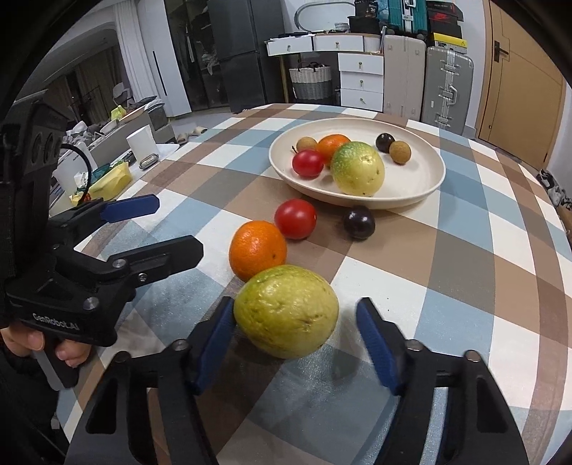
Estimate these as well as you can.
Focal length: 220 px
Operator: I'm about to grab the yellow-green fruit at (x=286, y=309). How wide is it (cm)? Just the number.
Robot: 4.6
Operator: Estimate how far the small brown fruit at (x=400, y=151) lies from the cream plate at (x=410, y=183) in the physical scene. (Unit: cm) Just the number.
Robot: 4.2
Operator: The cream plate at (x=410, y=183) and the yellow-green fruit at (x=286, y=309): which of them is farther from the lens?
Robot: cream plate
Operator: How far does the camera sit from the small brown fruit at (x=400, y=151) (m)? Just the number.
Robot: 0.213
